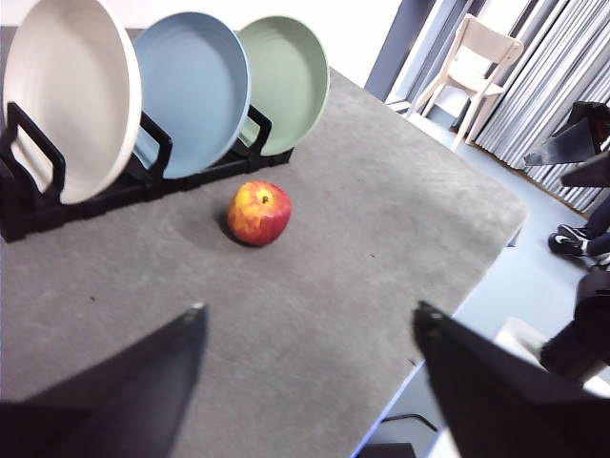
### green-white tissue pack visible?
no

### what depth is the blue plate at
Give it in millimeters. Leave out the unit.
533

### Can the camera see the cream yellow plate right now?
yes

### Tell me how far into the scene the red apple sits, measured from the camera. Give it in millimeters. Leave out the unit.
479

### How far back from the lens is the sage-green plate in millimeters? Leave out the unit.
638

